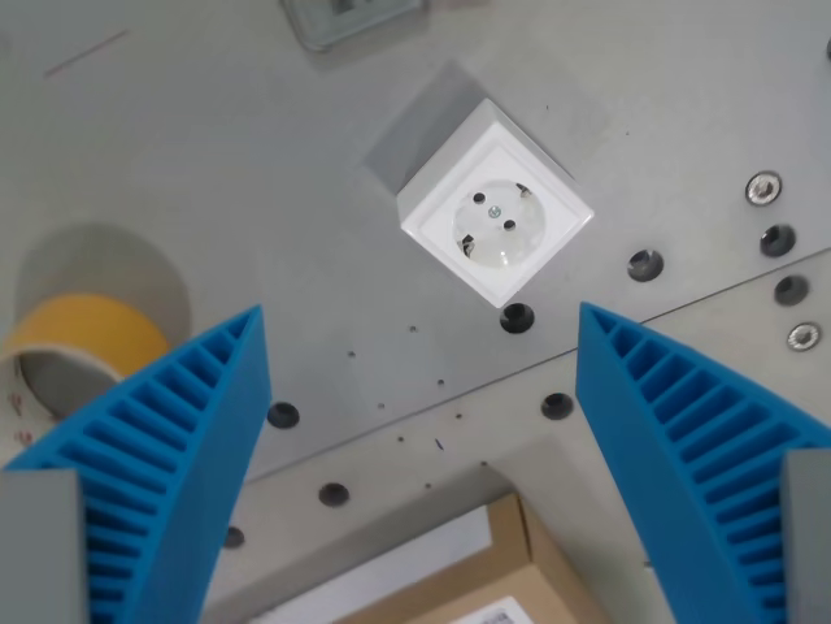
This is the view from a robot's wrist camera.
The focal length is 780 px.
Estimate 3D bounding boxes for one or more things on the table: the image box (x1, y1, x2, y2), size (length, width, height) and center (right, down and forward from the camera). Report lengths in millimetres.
white power socket: [397, 100, 593, 307]; [63, 63, 52]; [34, -53, 359] mm

